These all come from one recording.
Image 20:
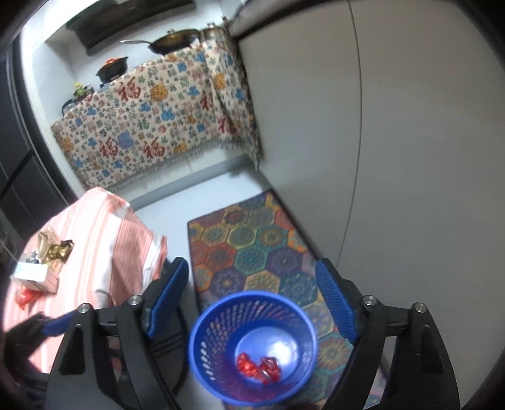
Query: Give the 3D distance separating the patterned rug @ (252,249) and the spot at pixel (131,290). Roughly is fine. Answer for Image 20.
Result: ~21 inches
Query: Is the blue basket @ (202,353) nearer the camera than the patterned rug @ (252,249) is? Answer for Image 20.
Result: yes
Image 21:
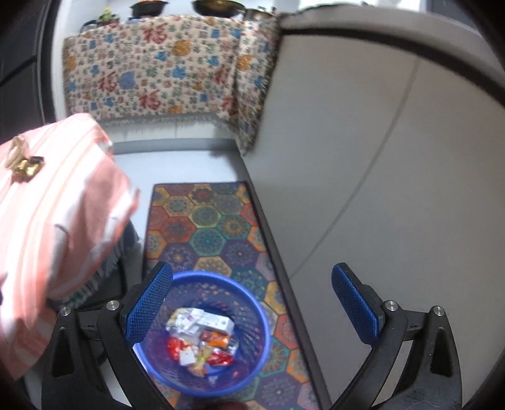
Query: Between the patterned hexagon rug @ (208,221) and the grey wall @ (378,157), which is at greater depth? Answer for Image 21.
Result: the patterned hexagon rug
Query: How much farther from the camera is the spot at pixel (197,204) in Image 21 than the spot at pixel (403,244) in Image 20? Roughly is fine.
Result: 24 inches
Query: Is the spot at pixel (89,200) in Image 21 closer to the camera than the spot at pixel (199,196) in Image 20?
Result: yes
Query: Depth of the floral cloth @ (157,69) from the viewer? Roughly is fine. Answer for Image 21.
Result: ~27 inches
